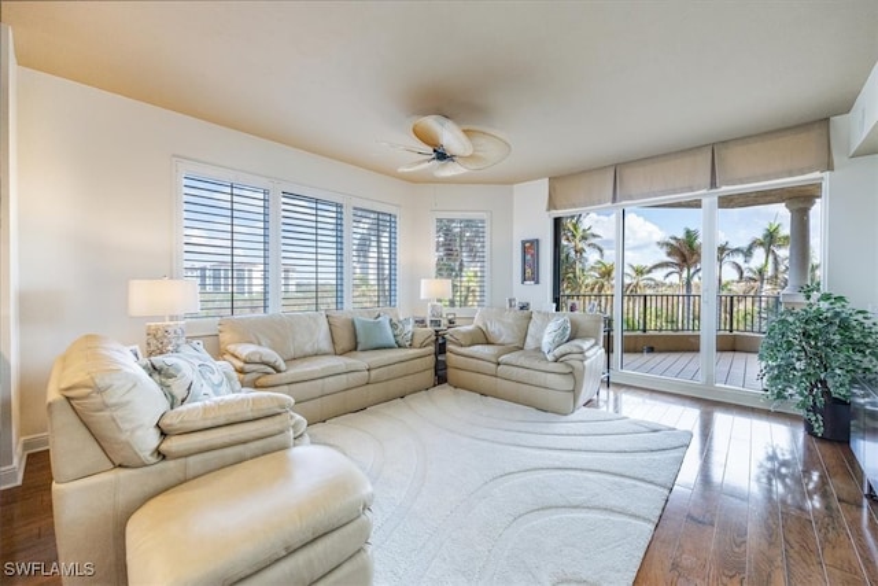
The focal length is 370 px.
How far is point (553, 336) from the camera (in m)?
3.58
